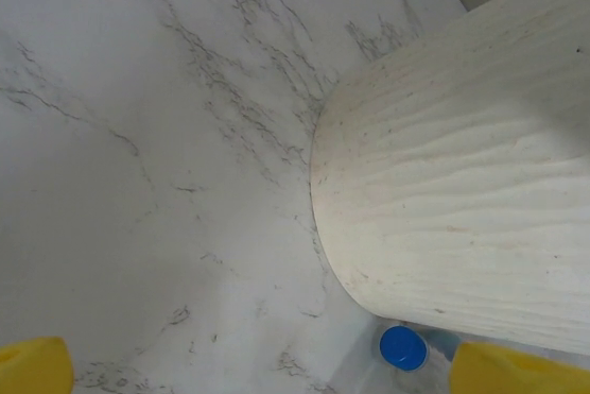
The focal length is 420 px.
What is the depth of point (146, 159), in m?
0.222
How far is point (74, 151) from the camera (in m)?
0.199
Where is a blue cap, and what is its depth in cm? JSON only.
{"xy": [403, 346], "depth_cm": 31.3}
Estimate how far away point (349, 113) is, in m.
0.283
